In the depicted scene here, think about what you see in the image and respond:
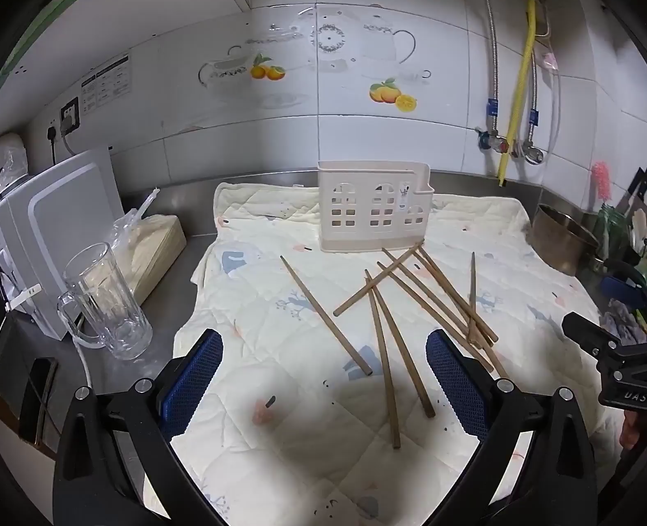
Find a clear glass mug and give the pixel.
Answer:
(106, 301)

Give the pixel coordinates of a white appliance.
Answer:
[55, 224]

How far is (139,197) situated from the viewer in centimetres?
44.8

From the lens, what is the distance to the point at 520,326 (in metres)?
0.264

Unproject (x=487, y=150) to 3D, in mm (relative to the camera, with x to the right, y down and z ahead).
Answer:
(394, -270, 469)

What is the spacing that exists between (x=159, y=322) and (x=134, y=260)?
12.0cm

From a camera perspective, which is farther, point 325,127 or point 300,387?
point 325,127

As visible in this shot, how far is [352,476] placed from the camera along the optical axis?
149 mm

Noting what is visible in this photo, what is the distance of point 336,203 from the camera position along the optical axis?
380 mm

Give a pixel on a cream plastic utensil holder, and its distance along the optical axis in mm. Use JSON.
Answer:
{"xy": [372, 206], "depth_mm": 383}

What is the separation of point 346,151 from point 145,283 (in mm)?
439

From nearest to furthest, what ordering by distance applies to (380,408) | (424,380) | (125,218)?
(380,408) → (424,380) → (125,218)

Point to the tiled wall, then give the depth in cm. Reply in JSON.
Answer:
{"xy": [363, 131], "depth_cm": 44.8}

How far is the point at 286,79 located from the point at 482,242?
1.663 ft

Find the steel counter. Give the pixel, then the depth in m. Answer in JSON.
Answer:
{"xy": [173, 278], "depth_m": 0.388}

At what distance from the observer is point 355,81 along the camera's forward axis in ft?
1.277

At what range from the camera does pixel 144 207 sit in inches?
13.66

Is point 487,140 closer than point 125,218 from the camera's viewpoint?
No

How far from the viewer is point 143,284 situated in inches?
12.71

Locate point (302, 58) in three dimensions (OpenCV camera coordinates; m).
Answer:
(-0.040, -0.379, 0.356)

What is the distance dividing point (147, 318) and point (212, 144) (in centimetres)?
34.9

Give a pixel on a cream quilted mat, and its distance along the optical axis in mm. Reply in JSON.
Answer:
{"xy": [280, 405], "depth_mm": 208}

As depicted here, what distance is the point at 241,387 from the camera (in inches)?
8.73
